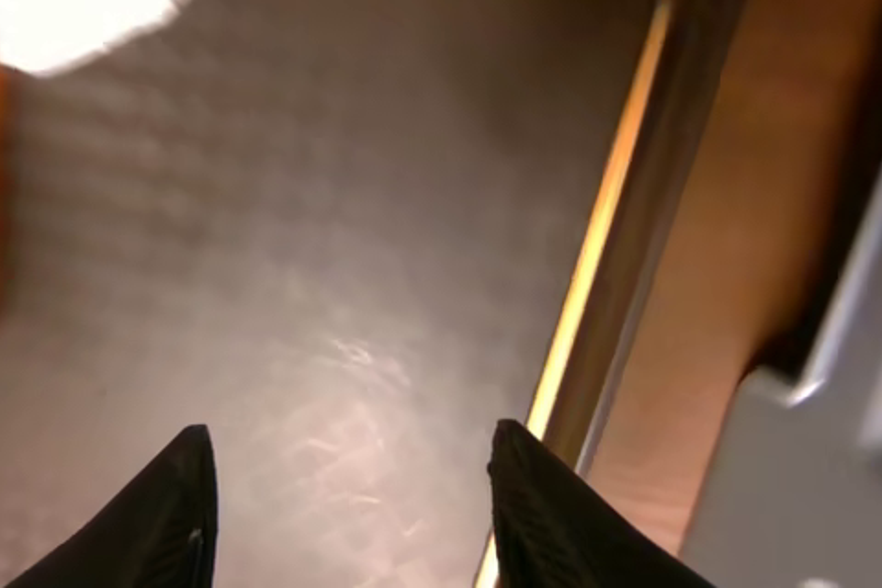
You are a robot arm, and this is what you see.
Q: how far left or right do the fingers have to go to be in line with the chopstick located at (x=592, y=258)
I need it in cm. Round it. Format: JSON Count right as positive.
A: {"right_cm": 8}
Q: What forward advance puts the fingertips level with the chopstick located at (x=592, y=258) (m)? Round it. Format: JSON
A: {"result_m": 0.11}
